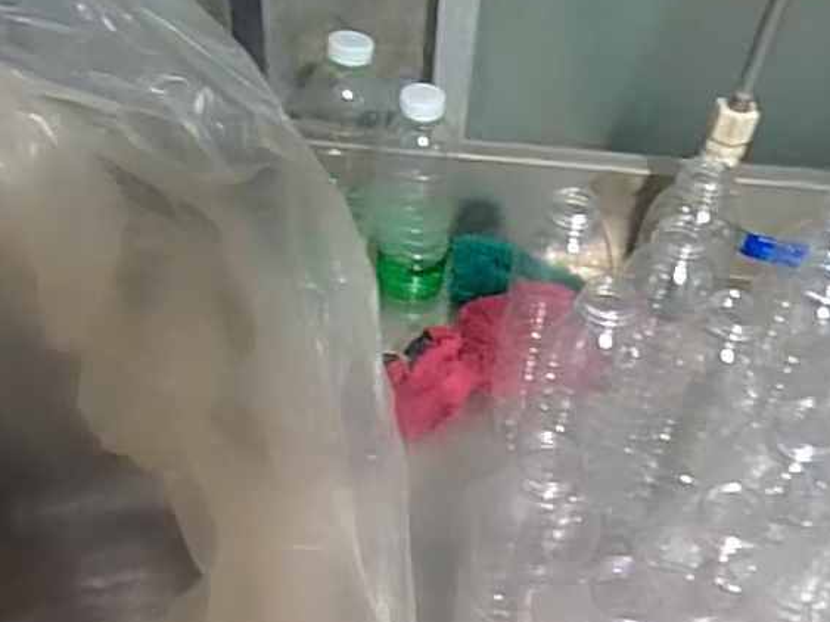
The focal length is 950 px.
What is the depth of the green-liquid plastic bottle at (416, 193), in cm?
72.2
